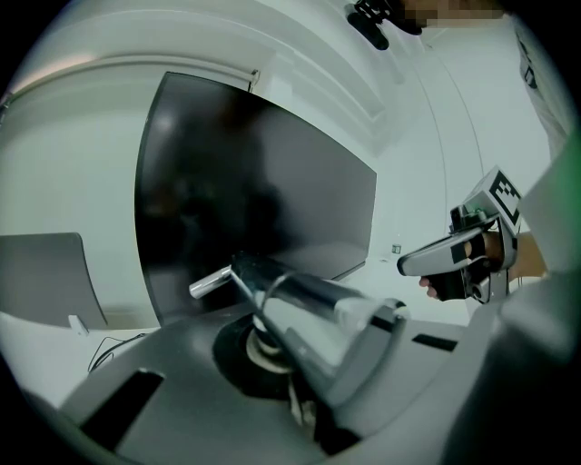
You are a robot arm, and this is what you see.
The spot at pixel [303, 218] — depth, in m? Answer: About 0.243 metres from the camera.
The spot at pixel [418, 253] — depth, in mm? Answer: Approximately 120 millimetres.
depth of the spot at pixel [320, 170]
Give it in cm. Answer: Maybe 24.8 centimetres.
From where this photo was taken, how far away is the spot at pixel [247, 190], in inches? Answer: It's about 6.7 inches away.
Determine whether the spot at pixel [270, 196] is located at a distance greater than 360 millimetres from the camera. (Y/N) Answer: N
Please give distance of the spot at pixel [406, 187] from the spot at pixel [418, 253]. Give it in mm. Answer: Somewhere around 991 millimetres.
